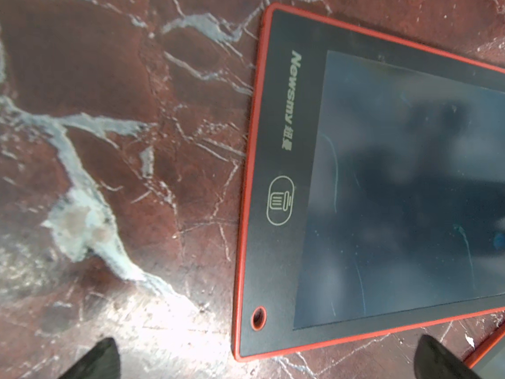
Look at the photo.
jaw alignment to the writing tablet at [407, 144]: Right 71 millimetres, then up 35 millimetres
TCP approach offset of the writing tablet at [407, 144]: 79 millimetres
